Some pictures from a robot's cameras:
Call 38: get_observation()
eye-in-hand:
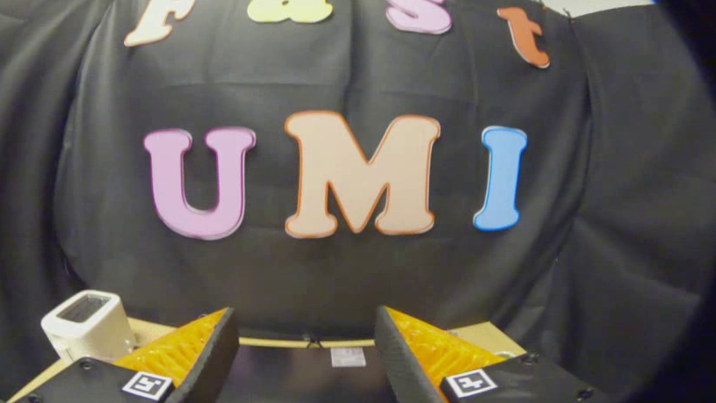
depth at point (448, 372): 78 mm.
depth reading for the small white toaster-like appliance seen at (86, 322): 301 mm.
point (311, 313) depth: 702 mm.
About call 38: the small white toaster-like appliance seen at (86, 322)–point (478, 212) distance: 953 mm.
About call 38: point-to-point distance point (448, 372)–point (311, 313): 698 mm.
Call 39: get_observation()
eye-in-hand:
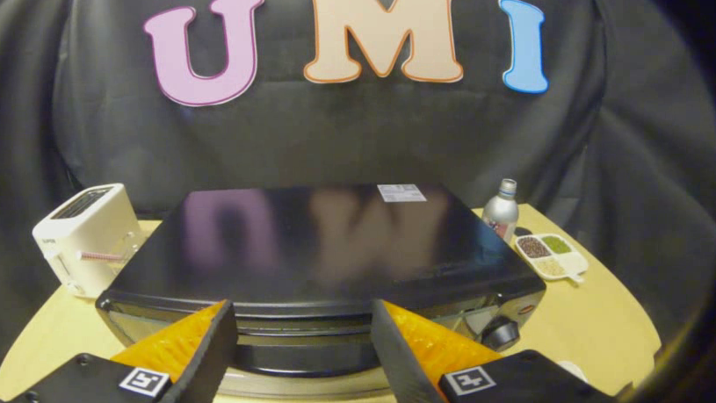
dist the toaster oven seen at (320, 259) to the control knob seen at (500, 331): 164 mm.
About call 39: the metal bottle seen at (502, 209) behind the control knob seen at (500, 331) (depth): 237 mm.
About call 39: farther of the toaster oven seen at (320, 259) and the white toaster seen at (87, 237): The white toaster.
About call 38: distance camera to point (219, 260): 646 mm.
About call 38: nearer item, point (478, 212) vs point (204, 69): Point (204, 69).
